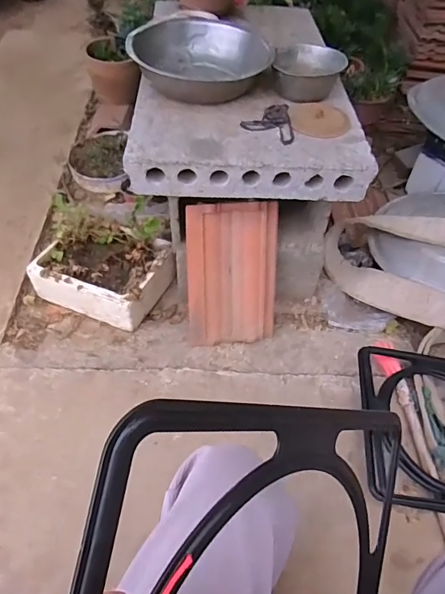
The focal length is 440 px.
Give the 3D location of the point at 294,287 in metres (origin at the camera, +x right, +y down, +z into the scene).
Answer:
(0.192, -0.027, 1.175)

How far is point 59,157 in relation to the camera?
5.266 feet

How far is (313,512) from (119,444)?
2.301 ft

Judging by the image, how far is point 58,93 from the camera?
1888mm

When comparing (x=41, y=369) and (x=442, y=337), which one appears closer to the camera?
(x=41, y=369)

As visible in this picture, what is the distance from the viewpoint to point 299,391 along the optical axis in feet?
3.287

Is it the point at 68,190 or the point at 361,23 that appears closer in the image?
the point at 68,190

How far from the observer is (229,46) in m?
1.069

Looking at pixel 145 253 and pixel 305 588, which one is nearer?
pixel 305 588

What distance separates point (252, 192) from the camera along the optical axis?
890 mm

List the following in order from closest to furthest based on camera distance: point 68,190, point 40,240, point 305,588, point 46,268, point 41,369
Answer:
point 305,588 < point 41,369 < point 46,268 < point 40,240 < point 68,190

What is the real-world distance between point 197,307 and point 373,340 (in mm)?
463

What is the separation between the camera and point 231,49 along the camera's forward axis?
1073 mm

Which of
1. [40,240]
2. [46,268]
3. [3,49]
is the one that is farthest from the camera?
[3,49]

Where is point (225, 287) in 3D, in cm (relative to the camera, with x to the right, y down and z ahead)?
(0.8, -2.2, 104.2)

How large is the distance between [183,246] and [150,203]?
0.368 metres

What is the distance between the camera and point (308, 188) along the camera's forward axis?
887 millimetres

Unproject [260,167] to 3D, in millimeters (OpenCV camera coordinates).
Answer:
(72, -250, 846)

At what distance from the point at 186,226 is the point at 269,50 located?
1.475ft

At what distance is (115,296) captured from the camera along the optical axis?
103.1 centimetres

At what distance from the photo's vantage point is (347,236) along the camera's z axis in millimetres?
1394

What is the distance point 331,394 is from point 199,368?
1.012ft

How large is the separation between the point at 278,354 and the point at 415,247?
473 mm
